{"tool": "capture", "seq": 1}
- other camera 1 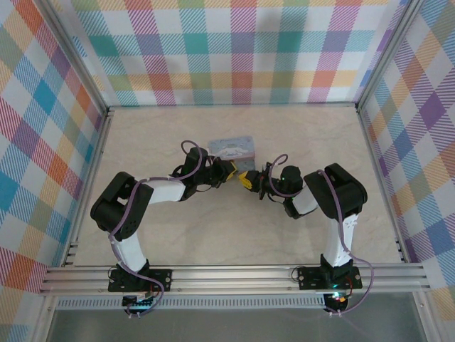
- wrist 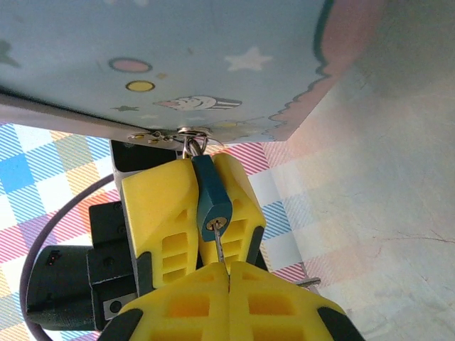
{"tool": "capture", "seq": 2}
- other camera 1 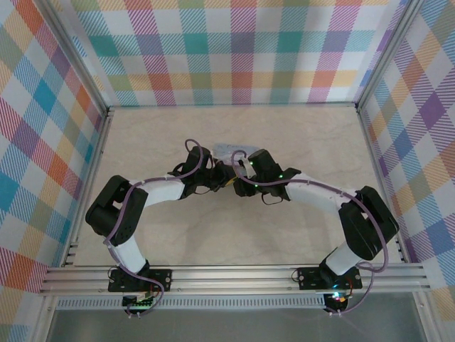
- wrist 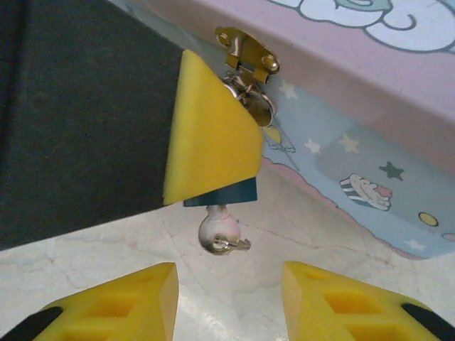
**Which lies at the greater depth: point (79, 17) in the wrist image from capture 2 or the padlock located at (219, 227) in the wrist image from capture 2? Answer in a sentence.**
Given point (79, 17) in the wrist image from capture 2 and the padlock located at (219, 227) in the wrist image from capture 2, the farther one from the lens is the padlock located at (219, 227) in the wrist image from capture 2.

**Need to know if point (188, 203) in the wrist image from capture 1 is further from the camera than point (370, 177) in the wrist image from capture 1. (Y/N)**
N.

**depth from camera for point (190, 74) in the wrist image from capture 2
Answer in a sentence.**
The estimated depth of point (190, 74) in the wrist image from capture 2 from the camera is 0.062 meters.

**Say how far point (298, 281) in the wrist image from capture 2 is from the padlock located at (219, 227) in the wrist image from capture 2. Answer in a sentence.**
As the crow flies, point (298, 281) in the wrist image from capture 2 to the padlock located at (219, 227) in the wrist image from capture 2 is 0.030 meters.

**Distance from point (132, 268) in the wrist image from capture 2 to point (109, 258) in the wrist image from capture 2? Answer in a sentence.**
Point (132, 268) in the wrist image from capture 2 lies at a distance from point (109, 258) in the wrist image from capture 2 of about 0.022 meters.

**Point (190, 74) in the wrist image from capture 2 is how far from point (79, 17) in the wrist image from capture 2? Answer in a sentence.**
The distance separating point (79, 17) in the wrist image from capture 2 and point (190, 74) in the wrist image from capture 2 is roughly 0.025 meters.

